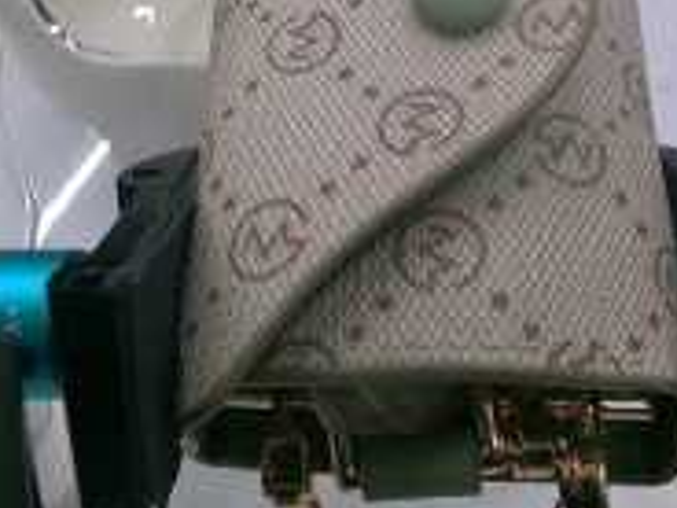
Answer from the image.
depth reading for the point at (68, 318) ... 7.2 cm
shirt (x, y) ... Not visible
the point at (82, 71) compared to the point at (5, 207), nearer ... The point at (82, 71)
